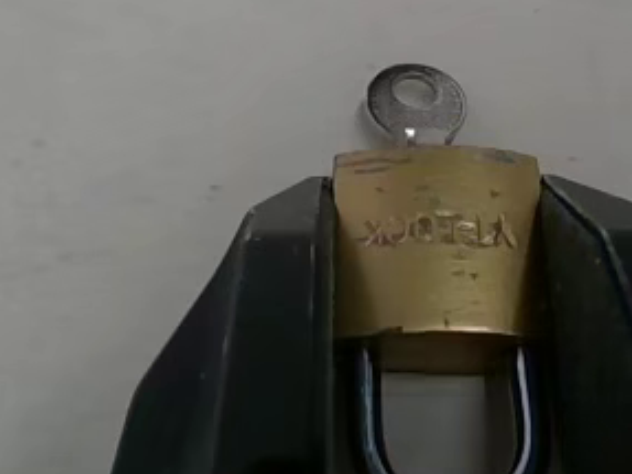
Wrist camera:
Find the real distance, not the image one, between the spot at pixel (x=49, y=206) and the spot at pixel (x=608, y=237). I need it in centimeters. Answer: 6.8
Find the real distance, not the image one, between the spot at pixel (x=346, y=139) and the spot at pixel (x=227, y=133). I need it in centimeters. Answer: 1.6
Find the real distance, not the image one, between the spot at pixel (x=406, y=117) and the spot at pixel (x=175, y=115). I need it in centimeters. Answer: 3.1
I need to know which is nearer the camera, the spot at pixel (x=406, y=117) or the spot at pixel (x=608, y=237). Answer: spot at pixel (x=608, y=237)
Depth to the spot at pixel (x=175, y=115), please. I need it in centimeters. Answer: 11.5
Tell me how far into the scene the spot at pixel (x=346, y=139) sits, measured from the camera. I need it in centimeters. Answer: 11.2
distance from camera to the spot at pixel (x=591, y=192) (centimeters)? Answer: 9.1
